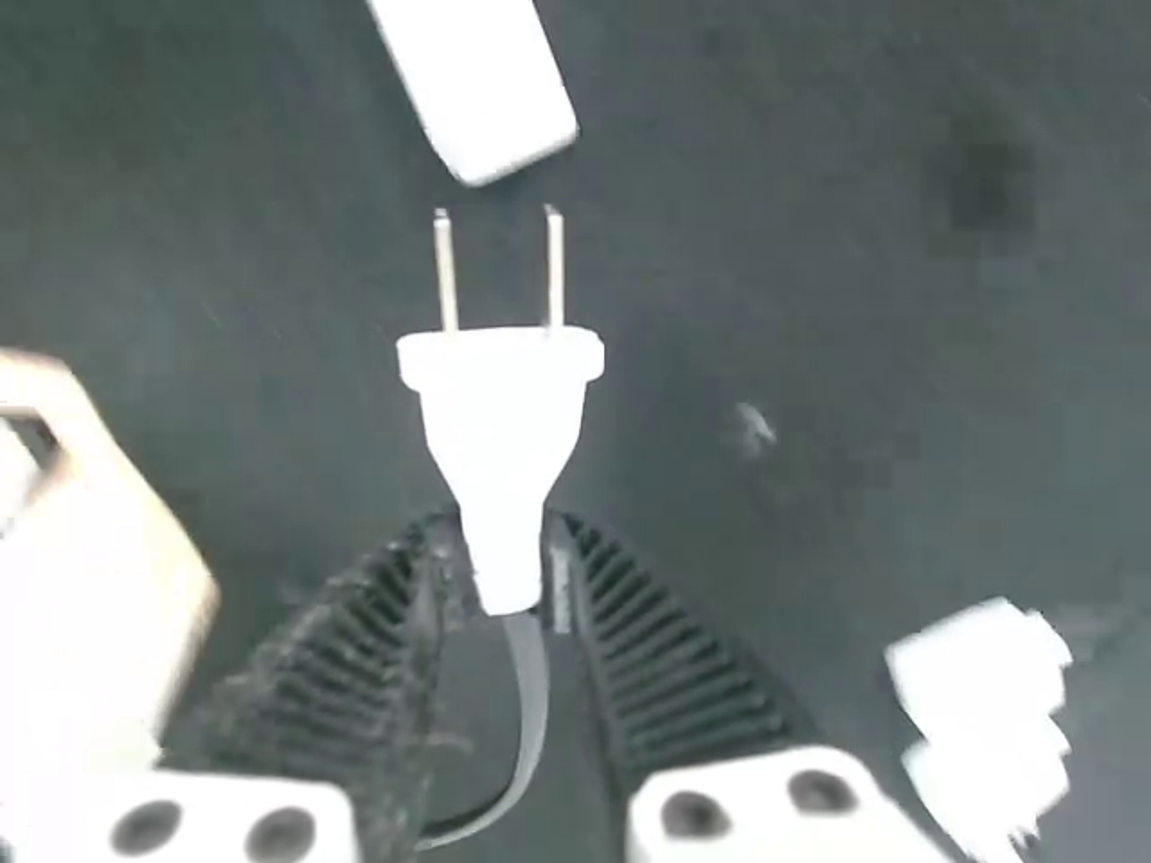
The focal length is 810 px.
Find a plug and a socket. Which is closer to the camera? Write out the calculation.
Plug: at (499, 405), depth ≈ 11.5 cm
Socket: at (472, 76), depth ≈ 18.5 cm
Comparison: 11.5 < 18.5
Closer: plug
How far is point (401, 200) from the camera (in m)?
0.198
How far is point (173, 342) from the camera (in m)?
0.196
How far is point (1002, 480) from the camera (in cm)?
27.8
